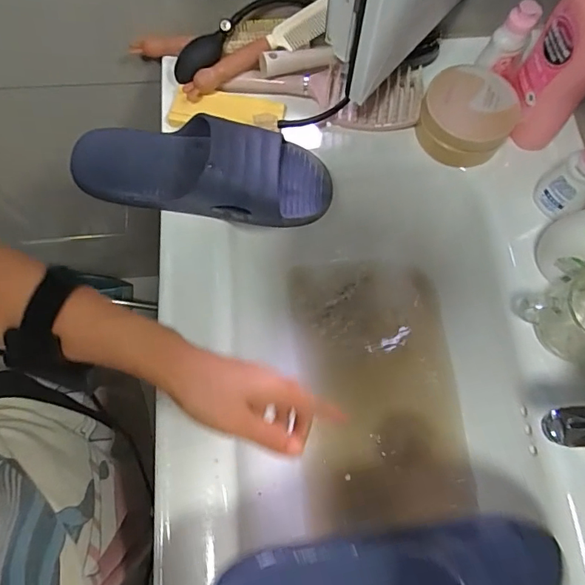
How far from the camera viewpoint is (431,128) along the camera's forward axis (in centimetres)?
51.7

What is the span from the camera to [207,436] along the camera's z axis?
44.4 centimetres

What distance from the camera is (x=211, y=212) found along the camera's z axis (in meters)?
0.504

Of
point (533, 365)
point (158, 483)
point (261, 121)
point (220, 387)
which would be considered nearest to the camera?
point (220, 387)

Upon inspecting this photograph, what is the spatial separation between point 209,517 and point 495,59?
582 millimetres

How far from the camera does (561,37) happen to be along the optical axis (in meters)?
0.444

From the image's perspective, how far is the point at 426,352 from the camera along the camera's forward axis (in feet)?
1.926

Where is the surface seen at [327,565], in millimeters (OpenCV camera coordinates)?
(26, 204, 338)

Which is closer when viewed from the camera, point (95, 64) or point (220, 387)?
point (220, 387)

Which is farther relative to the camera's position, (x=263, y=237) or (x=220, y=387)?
(x=263, y=237)

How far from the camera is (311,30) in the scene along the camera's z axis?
532 mm

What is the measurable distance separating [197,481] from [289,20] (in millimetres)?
515

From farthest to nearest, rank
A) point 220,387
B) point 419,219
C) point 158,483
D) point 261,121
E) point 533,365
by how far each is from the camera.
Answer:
1. point 419,219
2. point 261,121
3. point 533,365
4. point 158,483
5. point 220,387

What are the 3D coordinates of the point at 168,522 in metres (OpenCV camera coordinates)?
(-0.116, 0.216, 0.424)

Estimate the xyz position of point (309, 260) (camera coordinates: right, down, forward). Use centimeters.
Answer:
(2.2, -4.3, 60.9)

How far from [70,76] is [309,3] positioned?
1.131 ft

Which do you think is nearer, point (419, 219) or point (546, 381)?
point (546, 381)

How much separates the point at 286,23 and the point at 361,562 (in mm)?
552

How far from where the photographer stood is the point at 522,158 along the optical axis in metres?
0.596

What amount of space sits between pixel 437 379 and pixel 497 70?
0.377 meters

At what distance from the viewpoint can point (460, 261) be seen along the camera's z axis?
0.583 m

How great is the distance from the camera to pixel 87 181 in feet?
1.604

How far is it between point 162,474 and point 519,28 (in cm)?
59.0
